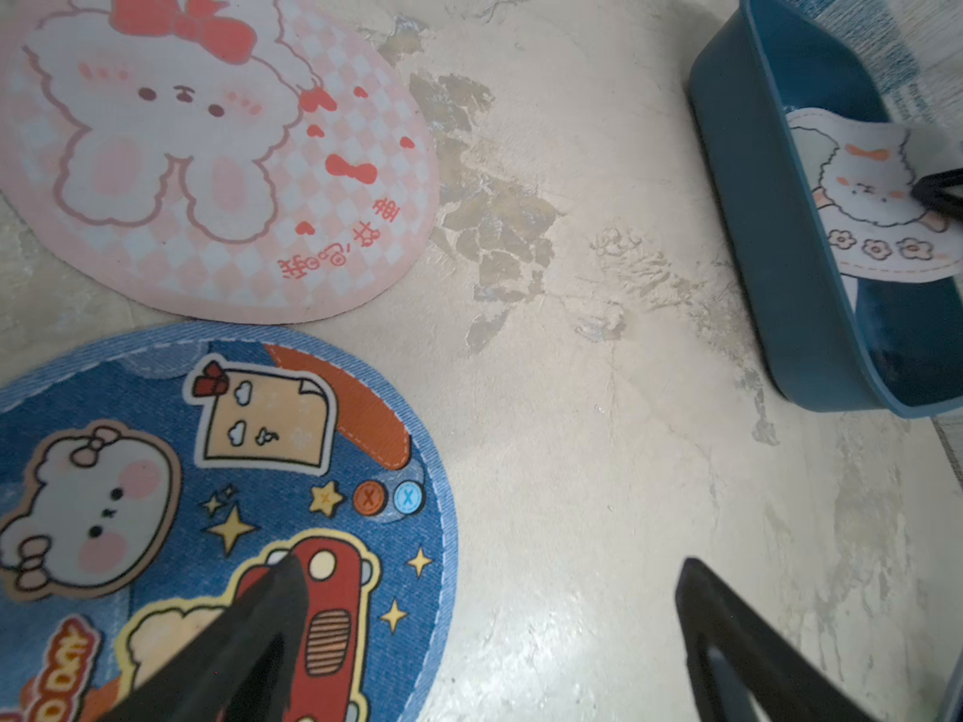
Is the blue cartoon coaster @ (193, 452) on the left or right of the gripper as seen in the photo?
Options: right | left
left
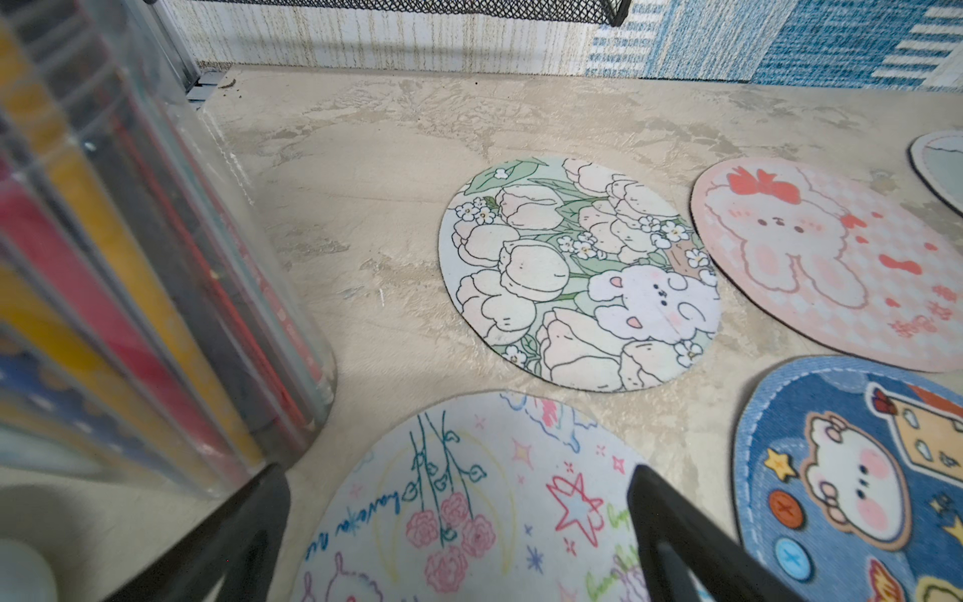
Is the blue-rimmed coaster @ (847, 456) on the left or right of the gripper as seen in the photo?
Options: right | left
right
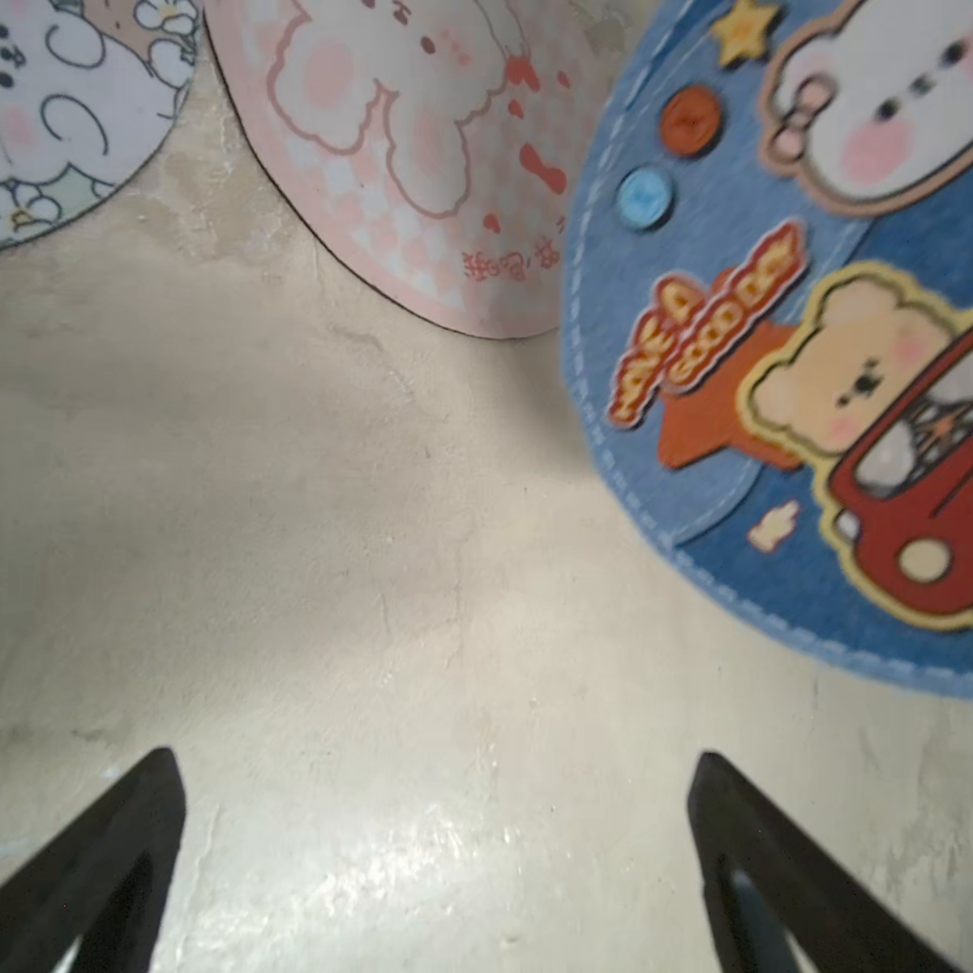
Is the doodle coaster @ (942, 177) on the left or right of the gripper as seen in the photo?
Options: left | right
right
